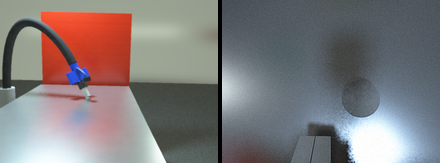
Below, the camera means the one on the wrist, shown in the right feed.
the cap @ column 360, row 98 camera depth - 8.2cm.
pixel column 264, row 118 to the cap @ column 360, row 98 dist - 7.6cm.
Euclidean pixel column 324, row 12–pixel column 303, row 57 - 4.2cm.
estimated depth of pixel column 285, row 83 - 10.9cm.
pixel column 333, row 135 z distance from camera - 9.4cm.
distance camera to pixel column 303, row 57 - 11.1cm.
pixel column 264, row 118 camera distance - 10.5cm.
